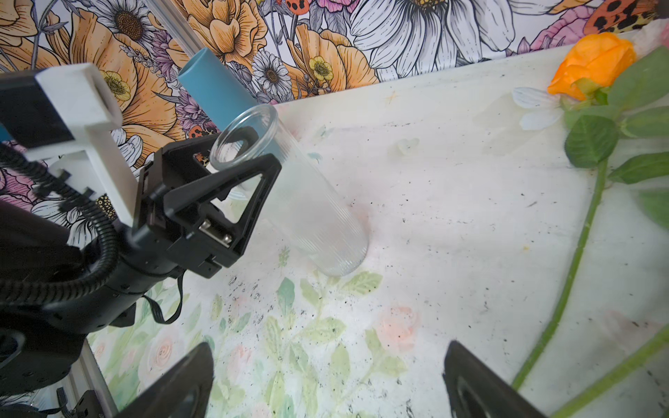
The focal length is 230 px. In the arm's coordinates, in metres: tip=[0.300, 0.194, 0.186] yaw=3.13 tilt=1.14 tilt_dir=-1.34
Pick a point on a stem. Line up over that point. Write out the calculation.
Stem: at (551, 327)
Going straight down, the gripper lands at: (414, 378)
Error right in the image: about 0.121 m
Error up in the image: about 0.032 m
Image right, in the arm's axes = (cos(yaw), sin(yaw)) = (cos(3.13), sin(3.13)) = (-1.000, 0.012)
Image up, in the arm's axes = (-sin(yaw), cos(yaw)) = (-0.012, -1.000)
Move = error right * image right + error up * image up = 0.121 * (-1.000, 0.012) + 0.032 * (-0.012, -1.000) = (-0.121, -0.031) m
New position = tip + move = (0.300, 0.194) + (-0.121, -0.031) = (0.179, 0.163) m
Distance to move = sqrt((-0.121)^2 + (-0.031)^2) = 0.125 m
Lined up to begin with (within 0.02 m)? 0.125 >= 0.02, so no
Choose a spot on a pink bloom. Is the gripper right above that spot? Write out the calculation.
Pink bloom: at (398, 325)
Going straight down, the gripper lands at: (414, 378)
Error right in the image: about -0.008 m
Error up in the image: about 0.045 m
Image right, in the arm's axes = (cos(yaw), sin(yaw)) = (cos(3.13), sin(3.13)) = (-1.000, 0.012)
Image up, in the arm's axes = (-sin(yaw), cos(yaw)) = (-0.012, -1.000)
Move = error right * image right + error up * image up = -0.008 * (-1.000, 0.012) + 0.045 * (-0.012, -1.000) = (0.007, -0.045) m
New position = tip + move = (0.300, 0.194) + (0.007, -0.045) = (0.307, 0.149) m
Distance to move = sqrt(0.007^2 + (-0.045)^2) = 0.046 m
Lined up (within 0.02 m)? 0.046 >= 0.02, so no
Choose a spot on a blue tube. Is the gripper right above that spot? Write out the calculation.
Blue tube: at (219, 93)
Going straight down, the gripper lands at: (414, 378)
Error right in the image: about -0.213 m
Error up in the image: about 0.372 m
Image right, in the arm's axes = (cos(yaw), sin(yaw)) = (cos(3.13), sin(3.13)) = (-1.000, 0.012)
Image up, in the arm's axes = (-sin(yaw), cos(yaw)) = (-0.012, -1.000)
Move = error right * image right + error up * image up = -0.213 * (-1.000, 0.012) + 0.372 * (-0.012, -1.000) = (0.209, -0.375) m
New position = tip + move = (0.300, 0.194) + (0.209, -0.375) = (0.509, -0.181) m
Distance to move = sqrt(0.209^2 + (-0.375)^2) = 0.429 m
Lined up (within 0.02 m)? 0.429 >= 0.02, so no
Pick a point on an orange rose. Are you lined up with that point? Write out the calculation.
Orange rose: at (602, 54)
Going straight down, the gripper lands at: (414, 378)
Error right in the image: about 0.256 m
Error up in the image: about 0.268 m
Image right, in the arm's axes = (cos(yaw), sin(yaw)) = (cos(3.13), sin(3.13)) = (-1.000, 0.012)
Image up, in the arm's axes = (-sin(yaw), cos(yaw)) = (-0.012, -1.000)
Move = error right * image right + error up * image up = 0.256 * (-1.000, 0.012) + 0.268 * (-0.012, -1.000) = (-0.259, -0.265) m
New position = tip + move = (0.300, 0.194) + (-0.259, -0.265) = (0.041, -0.071) m
Distance to move = sqrt((-0.259)^2 + (-0.265)^2) = 0.371 m
Lined up (within 0.02 m)? 0.371 >= 0.02, so no
